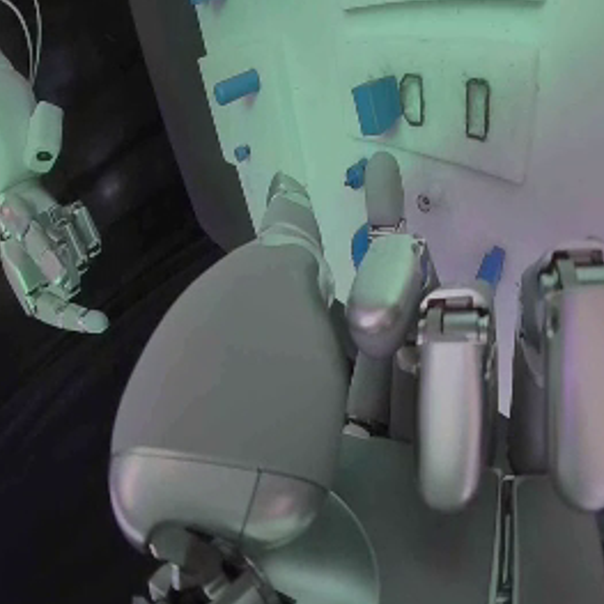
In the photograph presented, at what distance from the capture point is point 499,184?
132 millimetres

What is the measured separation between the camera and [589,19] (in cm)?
6.3

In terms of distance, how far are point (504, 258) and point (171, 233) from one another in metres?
1.28

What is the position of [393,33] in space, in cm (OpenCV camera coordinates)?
(4.6, -11.1, 13.2)

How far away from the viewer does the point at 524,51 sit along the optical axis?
3.44 inches

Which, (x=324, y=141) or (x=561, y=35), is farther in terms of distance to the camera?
(x=324, y=141)

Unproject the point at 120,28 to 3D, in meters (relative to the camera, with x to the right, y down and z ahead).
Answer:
(-0.576, -0.638, 0.717)

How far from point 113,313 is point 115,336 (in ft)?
0.38

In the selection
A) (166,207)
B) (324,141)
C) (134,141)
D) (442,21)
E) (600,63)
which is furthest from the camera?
(166,207)

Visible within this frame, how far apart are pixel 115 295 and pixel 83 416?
468 millimetres

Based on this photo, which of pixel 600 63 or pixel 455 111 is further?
pixel 455 111

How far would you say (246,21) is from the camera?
213 millimetres

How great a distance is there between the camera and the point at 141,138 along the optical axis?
3.204 ft

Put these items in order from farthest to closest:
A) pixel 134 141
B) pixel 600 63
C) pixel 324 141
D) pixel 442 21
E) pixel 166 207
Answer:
1. pixel 166 207
2. pixel 134 141
3. pixel 324 141
4. pixel 442 21
5. pixel 600 63

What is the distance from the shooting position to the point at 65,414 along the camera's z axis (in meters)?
0.85

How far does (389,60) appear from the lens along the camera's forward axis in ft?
0.45

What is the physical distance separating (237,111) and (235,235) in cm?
22.7

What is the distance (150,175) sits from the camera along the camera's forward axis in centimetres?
106.9

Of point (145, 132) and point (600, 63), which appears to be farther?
point (145, 132)

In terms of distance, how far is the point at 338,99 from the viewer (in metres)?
0.18

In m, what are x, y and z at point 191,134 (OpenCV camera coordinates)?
(-0.170, -0.197, 0.429)

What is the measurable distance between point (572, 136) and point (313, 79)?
0.537ft
